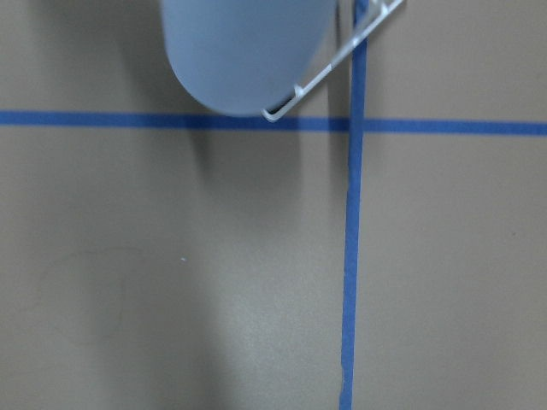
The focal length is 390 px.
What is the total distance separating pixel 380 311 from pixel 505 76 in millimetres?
201

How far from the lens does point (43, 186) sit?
0.283 m

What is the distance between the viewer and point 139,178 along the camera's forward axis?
286 millimetres

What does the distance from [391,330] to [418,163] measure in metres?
0.133

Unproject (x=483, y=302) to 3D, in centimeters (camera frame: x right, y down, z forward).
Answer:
(16.8, 7.9, 31.5)

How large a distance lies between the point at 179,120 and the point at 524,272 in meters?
0.292

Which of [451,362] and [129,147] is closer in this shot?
[129,147]

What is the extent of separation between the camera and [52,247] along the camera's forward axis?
28.8 centimetres

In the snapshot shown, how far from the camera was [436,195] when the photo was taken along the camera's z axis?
301mm

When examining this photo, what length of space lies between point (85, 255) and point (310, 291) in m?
0.170

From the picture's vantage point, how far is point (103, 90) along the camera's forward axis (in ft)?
0.909

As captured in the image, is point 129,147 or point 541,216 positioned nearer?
point 129,147

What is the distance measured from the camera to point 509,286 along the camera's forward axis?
31.4 cm

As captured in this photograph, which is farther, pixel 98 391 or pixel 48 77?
pixel 98 391

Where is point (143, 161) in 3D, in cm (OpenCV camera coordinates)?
(-9.4, -3.1, 28.5)

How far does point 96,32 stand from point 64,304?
0.199 meters

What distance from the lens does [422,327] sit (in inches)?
12.38

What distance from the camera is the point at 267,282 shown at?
0.302 meters

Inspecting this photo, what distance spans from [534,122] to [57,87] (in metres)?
0.351

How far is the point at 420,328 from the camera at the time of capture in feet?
1.031

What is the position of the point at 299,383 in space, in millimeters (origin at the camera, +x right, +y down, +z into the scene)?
(21, 144, 314)
